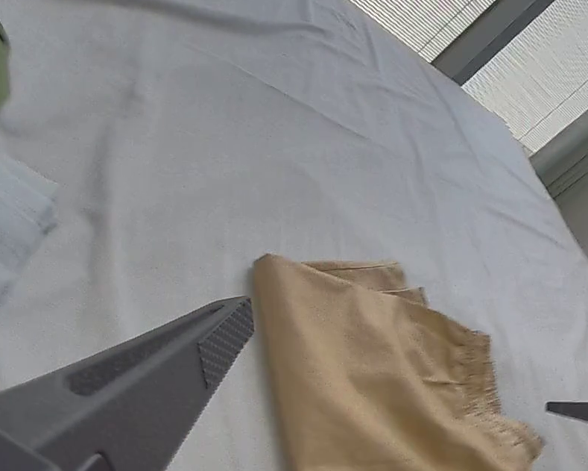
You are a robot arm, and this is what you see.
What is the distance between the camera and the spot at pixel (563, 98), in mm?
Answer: Roughly 1398mm from the viewpoint.
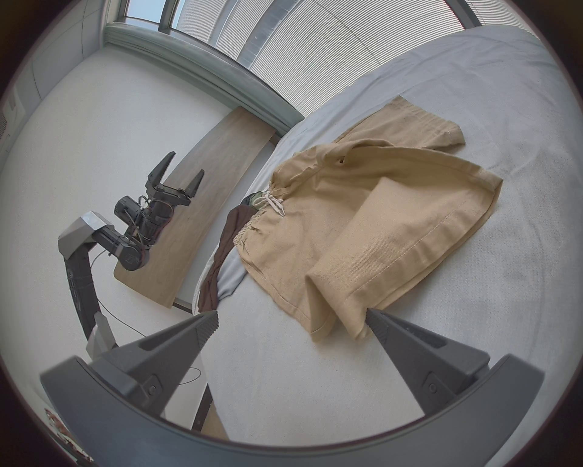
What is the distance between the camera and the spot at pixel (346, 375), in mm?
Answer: Roughly 108mm from the viewpoint.
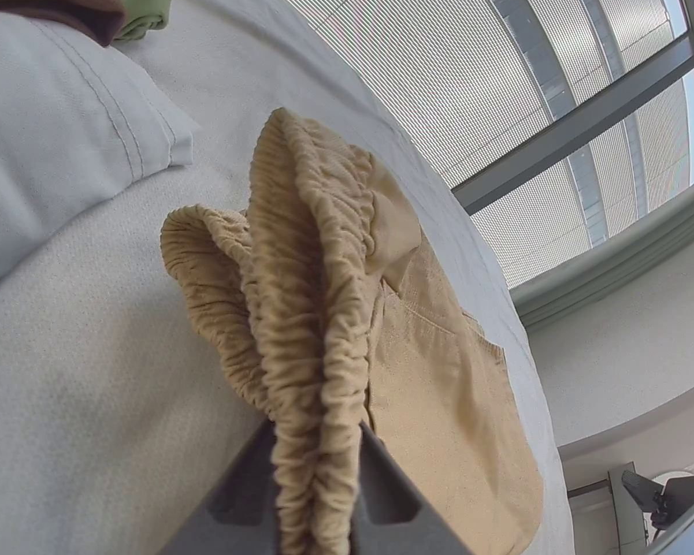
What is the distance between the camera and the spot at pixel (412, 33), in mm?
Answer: Roughly 883mm from the viewpoint.
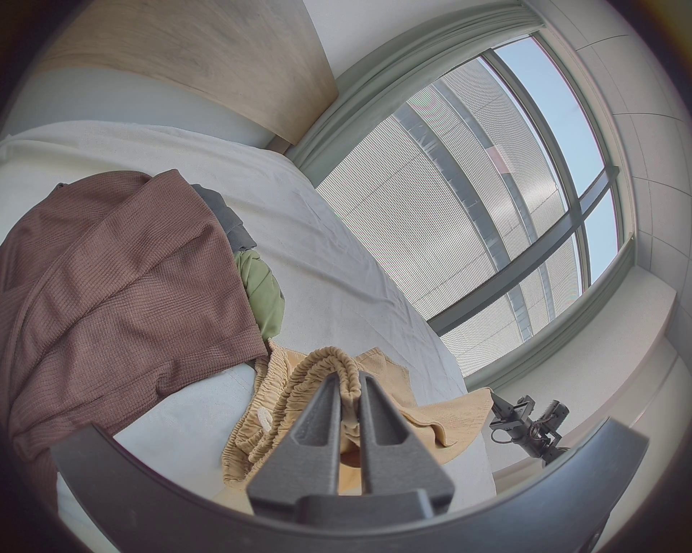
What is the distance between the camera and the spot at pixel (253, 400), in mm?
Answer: Roughly 134mm from the viewpoint.
